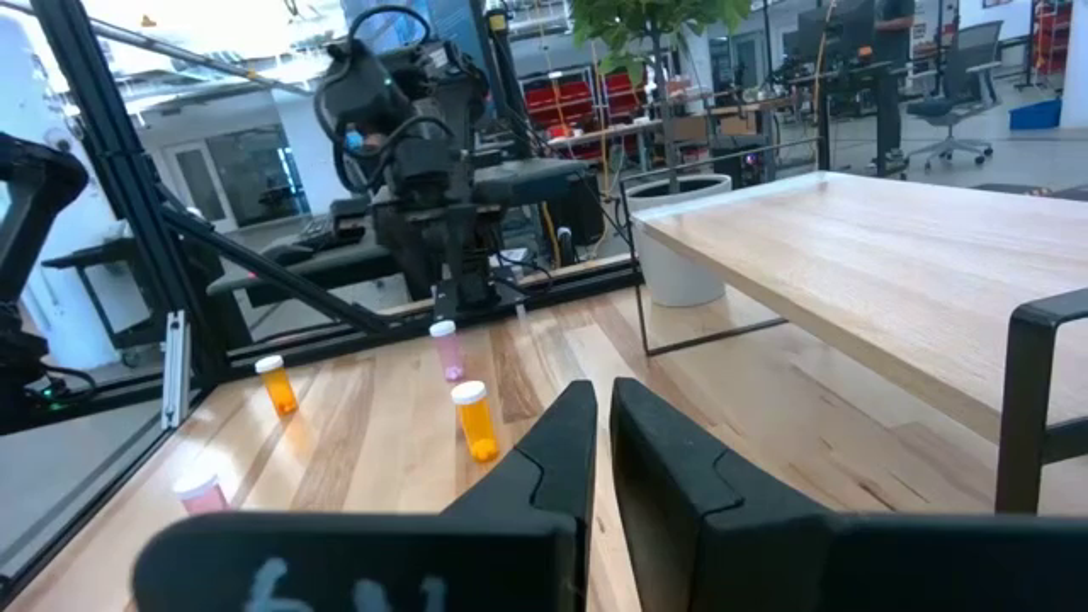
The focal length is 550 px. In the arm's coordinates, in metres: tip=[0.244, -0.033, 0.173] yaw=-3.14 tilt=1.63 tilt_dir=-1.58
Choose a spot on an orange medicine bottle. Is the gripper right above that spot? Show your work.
Orange medicine bottle: pixel (470, 391)
Spot straight below the gripper: below the picture
Gap right in the picture: about -0.101 m
Gap up in the picture: about 0.288 m
Picture right, in the arm's axes = (cos(yaw), sin(yaw)) = (cos(-3.14), sin(-3.14)) = (-1.000, -0.002)
Picture up, in the arm's axes = (-sin(yaw), cos(yaw)) = (0.002, -1.000)
Move = gap right * picture right + gap up * picture up = -0.101 * (-1.000, -0.002) + 0.288 * (0.002, -1.000) = (0.102, -0.288) m
Goal = tip + move = (0.244, -0.033) + (0.102, -0.288) = (0.346, -0.321) m
Distance to move = sqrt(0.102^2 + (-0.288)^2) = 0.306 m
Lined up (within 0.02 m)? 0.306 >= 0.02, so no
